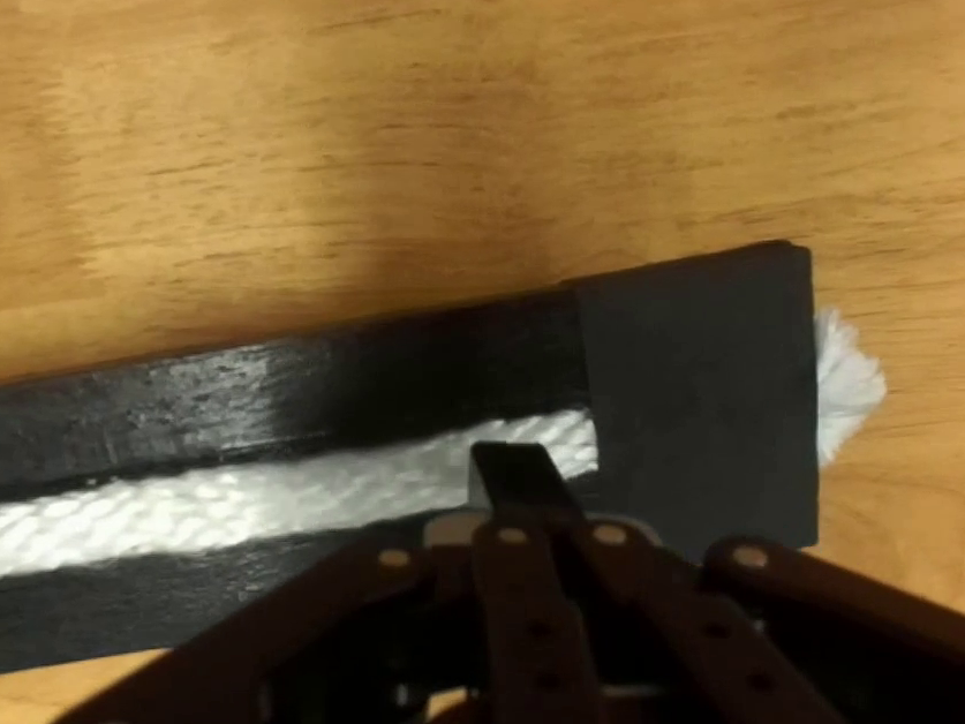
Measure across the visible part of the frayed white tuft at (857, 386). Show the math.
Actual size ≈ 1.5 cm
Edge pixels: (819, 388), (885, 386)
Apparent size = √((885 - 819)² + (388 - 386)²) = 66 px
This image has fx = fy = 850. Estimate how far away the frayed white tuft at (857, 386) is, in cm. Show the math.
Depth = focal length · actual size / apparent size = 850 · 1.5 / 66 = 19.3 cm
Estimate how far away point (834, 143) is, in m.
0.224
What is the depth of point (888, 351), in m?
0.238
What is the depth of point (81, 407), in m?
0.187
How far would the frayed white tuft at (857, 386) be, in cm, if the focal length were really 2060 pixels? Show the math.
Depth = focal length · actual size / apparent size = 2060 · 1.5 / 66 = 46.8 cm
